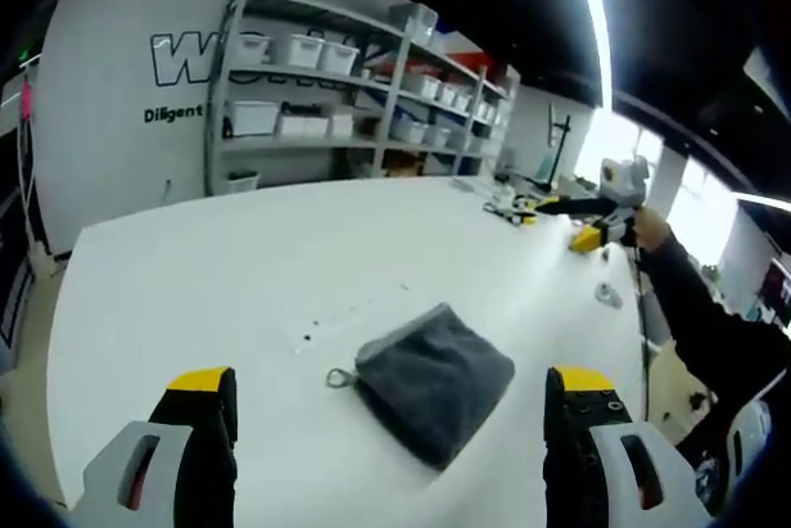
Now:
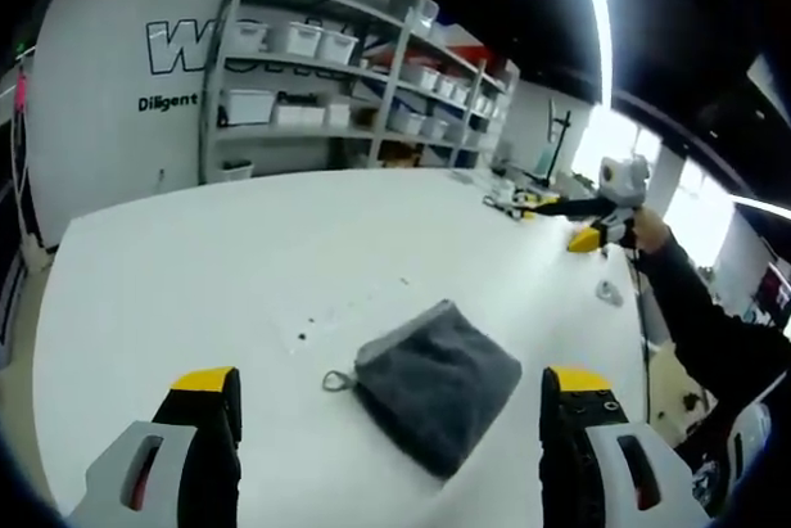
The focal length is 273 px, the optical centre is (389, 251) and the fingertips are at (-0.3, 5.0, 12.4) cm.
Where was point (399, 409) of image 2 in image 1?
[395, 402]
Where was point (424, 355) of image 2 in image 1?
[420, 354]
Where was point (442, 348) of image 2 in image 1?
[436, 348]
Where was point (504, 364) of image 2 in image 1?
[495, 362]
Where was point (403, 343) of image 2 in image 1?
[401, 343]
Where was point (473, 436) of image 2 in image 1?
[465, 429]
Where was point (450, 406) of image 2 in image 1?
[443, 401]
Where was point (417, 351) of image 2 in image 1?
[415, 350]
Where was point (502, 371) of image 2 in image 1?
[493, 369]
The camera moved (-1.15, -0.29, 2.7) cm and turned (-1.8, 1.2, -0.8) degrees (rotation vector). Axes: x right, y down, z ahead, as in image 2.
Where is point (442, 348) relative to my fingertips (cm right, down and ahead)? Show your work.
Match in image 1: (436, 348)
Lens distortion: small
Corrected for the turn = (436, 348) rotated by (1.8, -1.2, 0.8) degrees = (428, 339)
Shift in x = 428 - 442 = -14 px
Pixels from centre = 428 - 389 = 39 px
Depth = (focal length * move right - pixels from centre * move ahead) / shift = (273 * (-1.15) - 39 * 2.7) / (-14) = (-313.95 - 105.3) / (-14) = -419.25 / (-14) = 29.9 cm
Right of the camera ~ 6.2 cm
Down from the camera ~ 11.2 cm
Offset = (right, down, depth) - fingertips = (6.2, 11.2, 29.9) - (-0.3, 5.0, 12.4) = (6.5, 6.2, 17.5) cm
Between the fingers? no
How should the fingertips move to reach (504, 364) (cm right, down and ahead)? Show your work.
Match in image 1: (495, 362)
Lens distortion: too large to triangulate
Depth by eye ~ 30.9 cm
Right of the camera ~ 14.9 cm
Down from the camera ~ 14.5 cm
Offset = (right, down, depth) - fingertips = (14.9, 14.5, 30.9) - (-0.3, 5.0, 12.4) = (15.2, 9.5, 18.5) cm
Between the fingers? no
